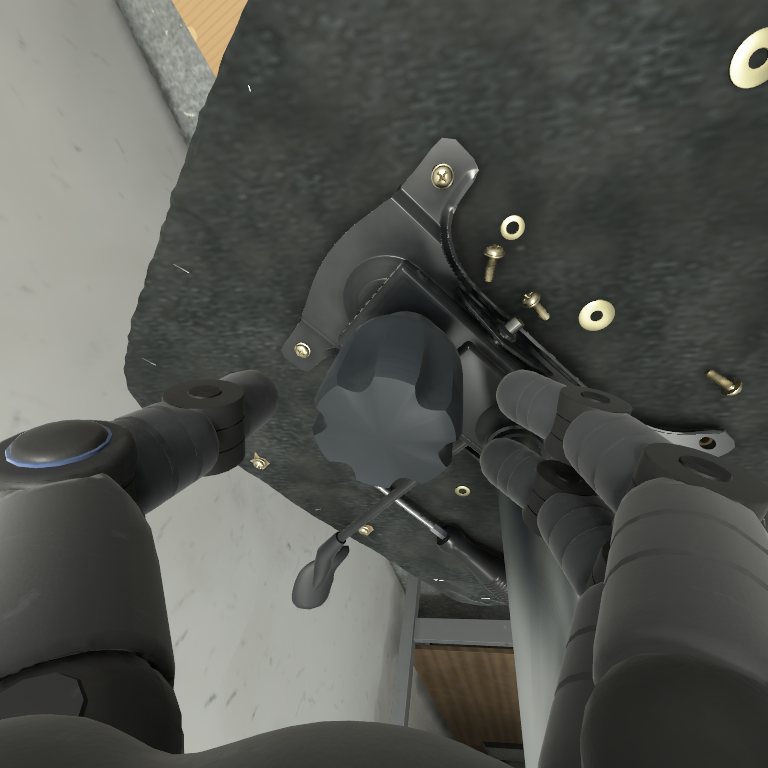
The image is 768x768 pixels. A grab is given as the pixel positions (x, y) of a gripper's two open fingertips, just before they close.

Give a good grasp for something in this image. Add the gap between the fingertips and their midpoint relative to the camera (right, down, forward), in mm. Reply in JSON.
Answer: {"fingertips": [[691, 361], [747, 391]], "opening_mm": 46, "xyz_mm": [221, -5, 248]}

